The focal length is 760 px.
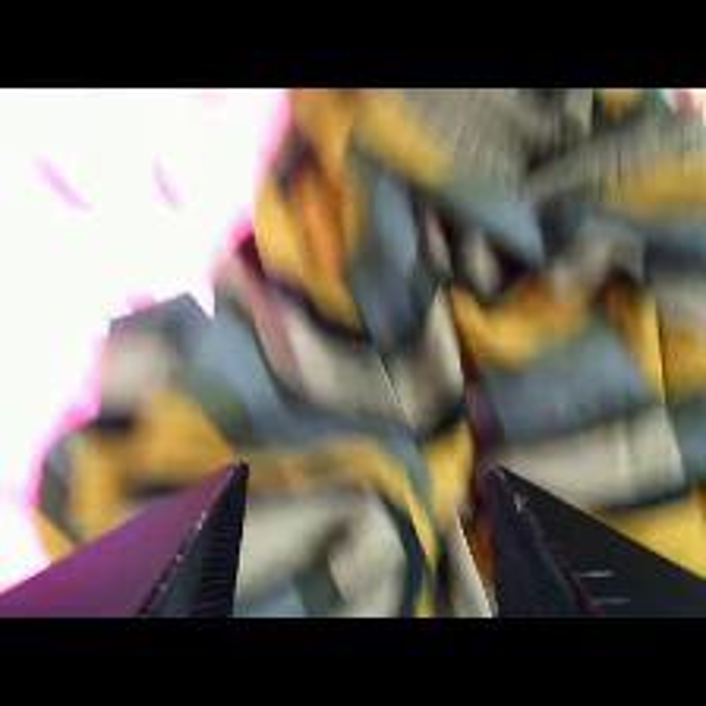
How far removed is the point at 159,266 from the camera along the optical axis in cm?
30.4

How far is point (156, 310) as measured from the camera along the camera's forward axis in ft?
0.97

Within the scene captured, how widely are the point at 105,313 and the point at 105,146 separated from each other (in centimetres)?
6.6

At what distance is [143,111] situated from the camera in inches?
11.97

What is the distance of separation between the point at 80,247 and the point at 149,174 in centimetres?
4.1

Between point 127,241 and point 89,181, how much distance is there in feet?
0.09

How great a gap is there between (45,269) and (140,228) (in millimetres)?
40

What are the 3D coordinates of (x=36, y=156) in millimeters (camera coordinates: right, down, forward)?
(-114, -81, 290)

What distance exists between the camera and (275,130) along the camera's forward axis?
31.6cm

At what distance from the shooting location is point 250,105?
31.5 cm

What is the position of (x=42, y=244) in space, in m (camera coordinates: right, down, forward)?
(-0.112, -0.047, 0.291)

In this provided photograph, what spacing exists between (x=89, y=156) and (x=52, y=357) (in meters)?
0.08

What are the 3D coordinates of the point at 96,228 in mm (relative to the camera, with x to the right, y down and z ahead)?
(-94, -54, 297)

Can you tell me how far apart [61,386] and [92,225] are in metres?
0.06

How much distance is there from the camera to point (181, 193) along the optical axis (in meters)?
0.31

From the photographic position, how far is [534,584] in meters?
0.10

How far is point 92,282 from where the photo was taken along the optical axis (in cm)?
29.7

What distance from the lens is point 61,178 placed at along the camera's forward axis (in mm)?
294
